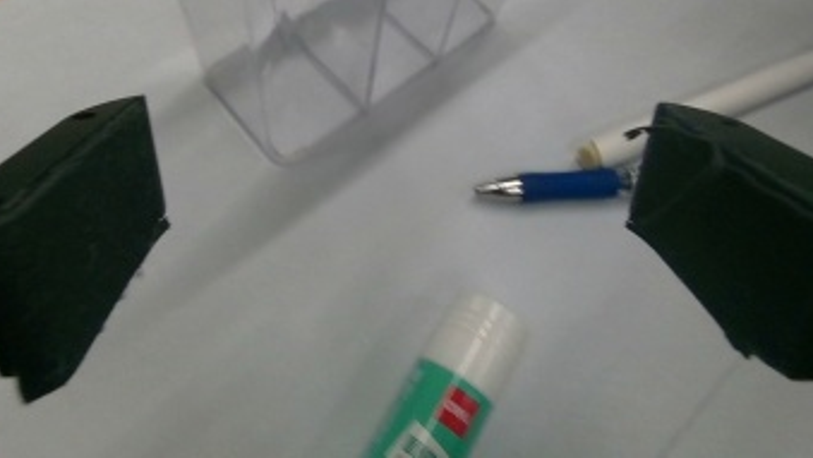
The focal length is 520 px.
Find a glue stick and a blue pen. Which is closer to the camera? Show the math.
Glue stick: pixel (468, 356), depth ≈ 15.0 cm
Blue pen: pixel (528, 188), depth ≈ 19.4 cm
Compare the depths: 15.0 < 19.4
Answer: glue stick
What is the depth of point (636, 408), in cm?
16.9
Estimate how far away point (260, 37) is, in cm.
14.7
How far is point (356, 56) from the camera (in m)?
0.185
